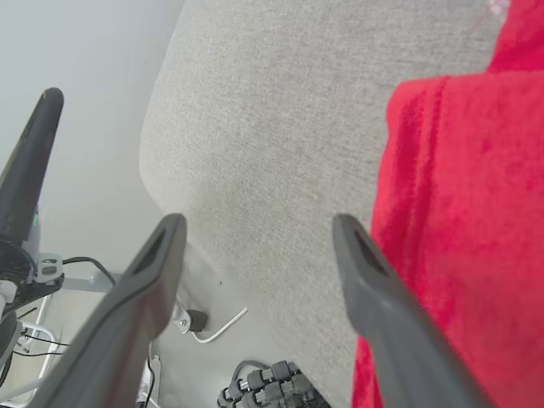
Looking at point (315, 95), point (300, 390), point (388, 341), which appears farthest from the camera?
point (300, 390)

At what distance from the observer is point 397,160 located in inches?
5.04

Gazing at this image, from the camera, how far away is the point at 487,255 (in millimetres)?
118

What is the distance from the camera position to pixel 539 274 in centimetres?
11.0

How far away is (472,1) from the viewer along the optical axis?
16.2 centimetres

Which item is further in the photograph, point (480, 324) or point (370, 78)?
point (370, 78)

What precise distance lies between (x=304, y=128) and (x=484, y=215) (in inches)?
5.20

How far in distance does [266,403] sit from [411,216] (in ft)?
1.37

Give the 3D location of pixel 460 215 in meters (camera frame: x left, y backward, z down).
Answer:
(-0.061, -0.122, 0.004)

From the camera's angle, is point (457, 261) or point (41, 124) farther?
point (41, 124)

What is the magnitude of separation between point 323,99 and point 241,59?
117 mm

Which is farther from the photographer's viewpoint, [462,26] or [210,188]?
[210,188]

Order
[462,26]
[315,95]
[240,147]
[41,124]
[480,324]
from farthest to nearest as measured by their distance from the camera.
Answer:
[240,147] → [315,95] → [41,124] → [462,26] → [480,324]

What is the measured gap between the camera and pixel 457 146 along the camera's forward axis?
0.12 m

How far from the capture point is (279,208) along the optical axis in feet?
0.79

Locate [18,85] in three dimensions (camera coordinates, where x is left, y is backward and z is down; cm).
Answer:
(42.3, -59.4, -19.8)

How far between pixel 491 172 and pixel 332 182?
0.322 feet

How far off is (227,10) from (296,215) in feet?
0.78

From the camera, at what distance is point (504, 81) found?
0.371 ft

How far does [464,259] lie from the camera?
0.401 ft

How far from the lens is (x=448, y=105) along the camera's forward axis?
4.78 inches

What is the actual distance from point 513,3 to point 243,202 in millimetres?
196

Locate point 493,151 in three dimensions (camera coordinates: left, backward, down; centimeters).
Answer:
(-6.7, -11.5, -1.6)
